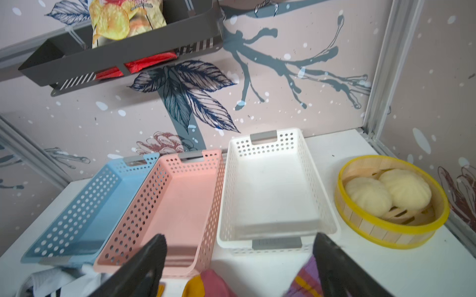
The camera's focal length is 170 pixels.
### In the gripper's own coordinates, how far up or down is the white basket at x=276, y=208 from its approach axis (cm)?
down 21.5

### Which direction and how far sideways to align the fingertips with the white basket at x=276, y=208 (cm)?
right 8.9

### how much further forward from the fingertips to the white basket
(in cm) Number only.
23.5

